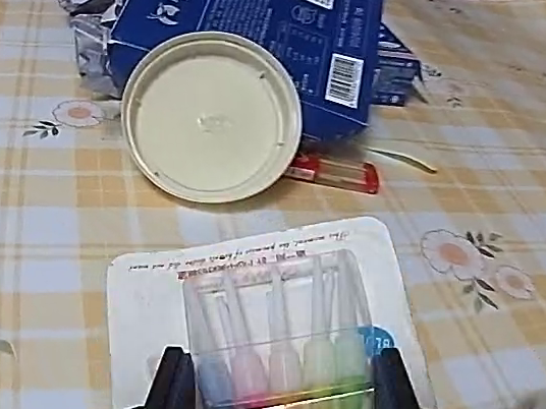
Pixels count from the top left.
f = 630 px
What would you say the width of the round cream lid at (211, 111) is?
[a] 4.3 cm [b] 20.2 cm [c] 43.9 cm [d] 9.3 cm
d
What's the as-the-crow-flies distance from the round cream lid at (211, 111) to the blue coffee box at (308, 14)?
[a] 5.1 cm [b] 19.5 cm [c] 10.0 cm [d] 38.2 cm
c
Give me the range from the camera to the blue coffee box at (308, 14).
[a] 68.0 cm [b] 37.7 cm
b
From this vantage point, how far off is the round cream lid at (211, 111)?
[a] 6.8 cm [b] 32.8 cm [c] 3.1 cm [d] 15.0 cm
b
